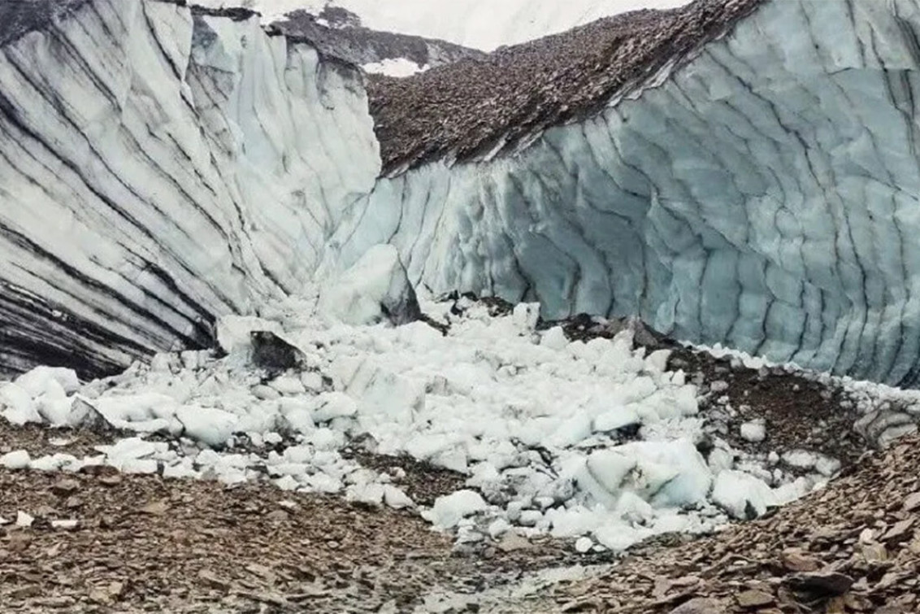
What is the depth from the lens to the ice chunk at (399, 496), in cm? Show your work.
Opposite edges: (383, 492), (414, 505)
Actual span across the view: about 23.6 cm
Span in the image = sqrt((414 - 383)^2 + (505 - 492)^2) = 34 px
Focal length: about 1020 px
Distance = focal length * actual span / span in the image = 1020 * 23.6 / 34 = 708.0 cm
